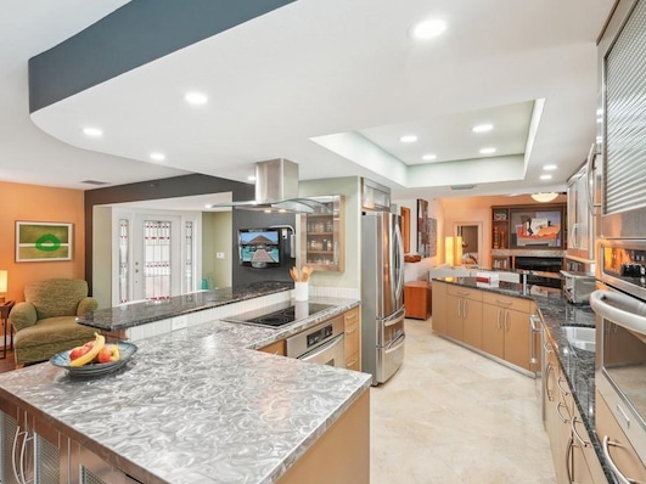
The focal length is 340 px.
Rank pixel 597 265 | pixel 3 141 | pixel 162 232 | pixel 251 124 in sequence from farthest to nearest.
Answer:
pixel 162 232 → pixel 3 141 → pixel 251 124 → pixel 597 265

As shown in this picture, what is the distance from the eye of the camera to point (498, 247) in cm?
861

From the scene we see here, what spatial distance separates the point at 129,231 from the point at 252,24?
5.93m

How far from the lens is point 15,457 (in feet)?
4.54

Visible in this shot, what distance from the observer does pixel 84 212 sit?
570 centimetres

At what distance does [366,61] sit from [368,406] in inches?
59.0

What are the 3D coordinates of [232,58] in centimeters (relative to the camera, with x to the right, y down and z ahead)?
(-34, -68, 124)

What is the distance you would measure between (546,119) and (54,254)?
21.8 ft

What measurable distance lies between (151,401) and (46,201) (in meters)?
5.64

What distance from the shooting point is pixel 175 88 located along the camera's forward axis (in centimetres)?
147

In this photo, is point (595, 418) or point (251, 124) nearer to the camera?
point (595, 418)

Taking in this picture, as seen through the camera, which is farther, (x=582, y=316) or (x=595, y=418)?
(x=582, y=316)

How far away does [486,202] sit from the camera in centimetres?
859

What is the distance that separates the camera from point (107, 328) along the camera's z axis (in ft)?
6.47

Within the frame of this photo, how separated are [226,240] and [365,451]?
6.17 metres

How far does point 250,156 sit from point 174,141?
0.61m

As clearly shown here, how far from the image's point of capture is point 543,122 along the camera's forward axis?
208 cm

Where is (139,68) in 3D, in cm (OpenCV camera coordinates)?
(-72, -67, 128)

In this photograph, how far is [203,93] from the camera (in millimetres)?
1532

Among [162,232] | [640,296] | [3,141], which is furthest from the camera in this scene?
[162,232]

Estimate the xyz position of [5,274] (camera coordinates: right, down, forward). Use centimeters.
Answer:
(-442, 45, 451)

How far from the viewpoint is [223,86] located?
1.47 meters

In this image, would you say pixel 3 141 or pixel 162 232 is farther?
pixel 162 232
